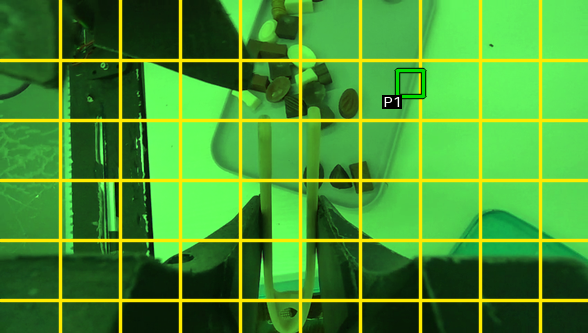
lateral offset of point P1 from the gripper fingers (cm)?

right by 14.4

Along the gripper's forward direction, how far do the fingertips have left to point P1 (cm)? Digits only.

22.7

